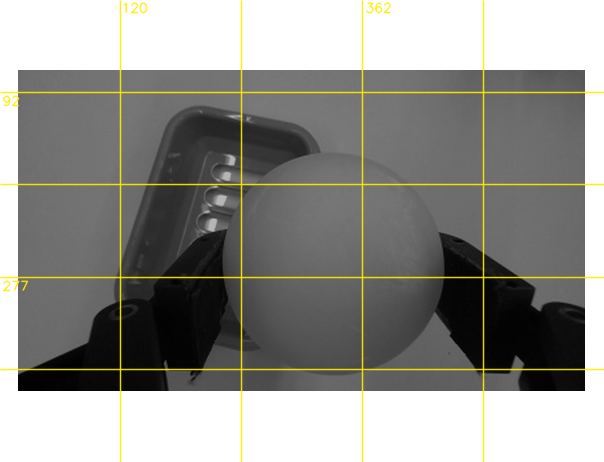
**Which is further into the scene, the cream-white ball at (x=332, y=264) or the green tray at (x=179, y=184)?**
Of the pair the cream-white ball at (x=332, y=264) and the green tray at (x=179, y=184), the one farther out is the green tray.

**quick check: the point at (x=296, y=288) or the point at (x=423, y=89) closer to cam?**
Looking at the point at (x=296, y=288) and the point at (x=423, y=89), what sits nearer the lens is the point at (x=296, y=288).

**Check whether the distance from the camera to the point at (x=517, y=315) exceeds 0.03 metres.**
yes

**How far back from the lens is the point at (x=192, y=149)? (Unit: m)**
Seen from the camera, the point at (x=192, y=149) lies at a depth of 0.186 metres.

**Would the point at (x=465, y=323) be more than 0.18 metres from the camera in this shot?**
no

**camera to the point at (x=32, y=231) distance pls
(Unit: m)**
Along the camera's viewing axis, the point at (x=32, y=231) is 0.194 metres out.

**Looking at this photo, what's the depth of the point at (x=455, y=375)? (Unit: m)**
The range from the camera to the point at (x=455, y=375) is 0.177 metres.

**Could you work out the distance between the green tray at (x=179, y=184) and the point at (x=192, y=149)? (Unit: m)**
Measured point to point, the green tray at (x=179, y=184) and the point at (x=192, y=149) are 0.025 metres apart.

